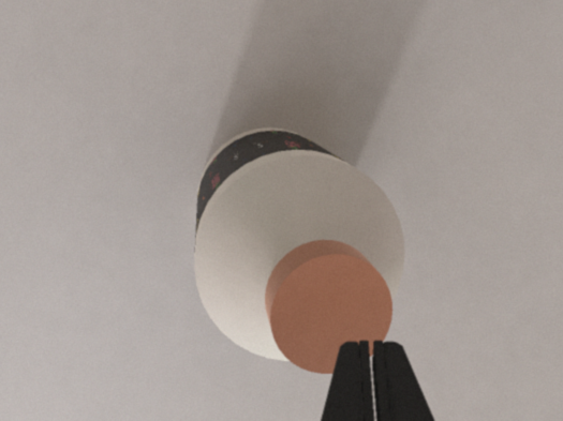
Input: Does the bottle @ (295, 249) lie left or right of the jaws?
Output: Left.
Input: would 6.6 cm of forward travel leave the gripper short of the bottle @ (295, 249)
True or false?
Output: False.
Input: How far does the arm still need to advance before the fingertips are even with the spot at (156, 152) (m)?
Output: 0.143 m.
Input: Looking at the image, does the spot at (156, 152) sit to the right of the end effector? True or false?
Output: False.
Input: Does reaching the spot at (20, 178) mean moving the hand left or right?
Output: Left.
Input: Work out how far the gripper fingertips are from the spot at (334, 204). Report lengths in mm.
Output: 51 mm.
